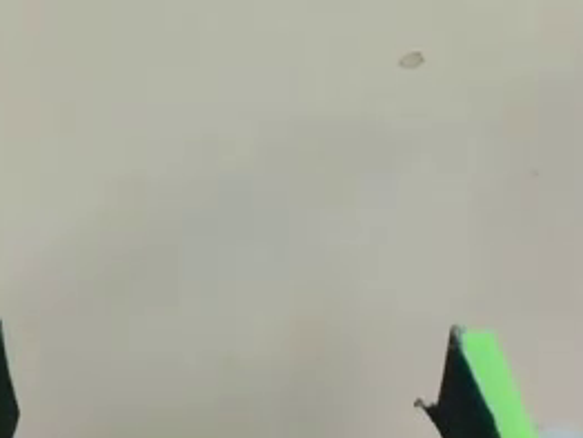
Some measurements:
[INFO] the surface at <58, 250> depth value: 16.5 in
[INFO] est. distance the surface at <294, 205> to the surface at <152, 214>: 3.1 in
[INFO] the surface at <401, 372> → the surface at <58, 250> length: 7.8 in
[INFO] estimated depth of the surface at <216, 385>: 16.3 in
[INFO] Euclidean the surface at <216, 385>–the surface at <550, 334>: 7.5 in
